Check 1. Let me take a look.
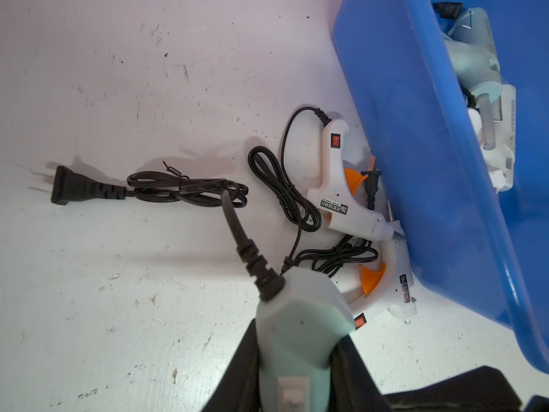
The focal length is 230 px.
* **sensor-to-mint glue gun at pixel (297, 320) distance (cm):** 7
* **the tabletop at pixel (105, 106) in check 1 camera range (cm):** 21
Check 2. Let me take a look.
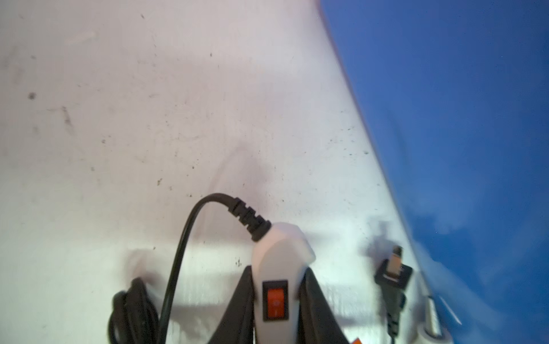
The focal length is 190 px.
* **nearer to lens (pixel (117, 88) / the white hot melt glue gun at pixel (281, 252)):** white hot melt glue gun at pixel (281, 252)
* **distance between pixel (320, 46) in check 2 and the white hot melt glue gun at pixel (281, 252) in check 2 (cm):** 13
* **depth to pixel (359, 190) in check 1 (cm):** 27
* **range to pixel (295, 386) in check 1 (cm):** 7
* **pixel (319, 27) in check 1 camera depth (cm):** 27
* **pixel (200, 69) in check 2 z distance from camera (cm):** 13
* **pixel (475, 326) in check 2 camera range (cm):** 11
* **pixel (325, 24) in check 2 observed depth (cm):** 14
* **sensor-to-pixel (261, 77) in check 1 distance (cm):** 25
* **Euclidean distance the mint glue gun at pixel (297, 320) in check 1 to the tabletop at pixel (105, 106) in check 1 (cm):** 23
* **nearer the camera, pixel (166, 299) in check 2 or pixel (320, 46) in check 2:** pixel (166, 299) in check 2
